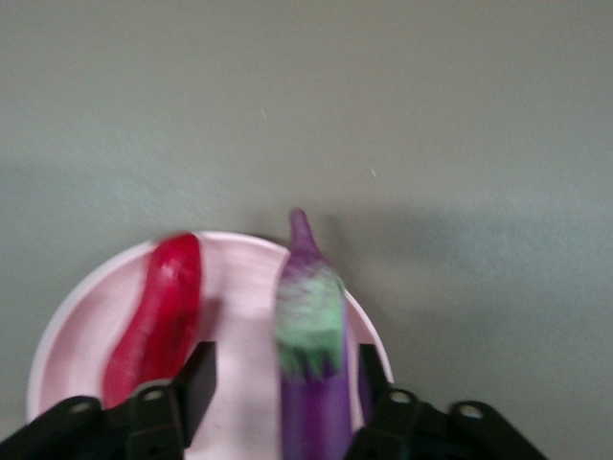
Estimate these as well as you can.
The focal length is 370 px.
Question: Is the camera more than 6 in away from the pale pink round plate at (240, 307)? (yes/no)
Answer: Yes

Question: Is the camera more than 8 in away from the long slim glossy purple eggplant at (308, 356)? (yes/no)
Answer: No

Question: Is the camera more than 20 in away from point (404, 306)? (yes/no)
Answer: No

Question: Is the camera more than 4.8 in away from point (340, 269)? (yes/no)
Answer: Yes

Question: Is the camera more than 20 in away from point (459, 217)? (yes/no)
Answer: No

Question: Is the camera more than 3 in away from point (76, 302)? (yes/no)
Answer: Yes

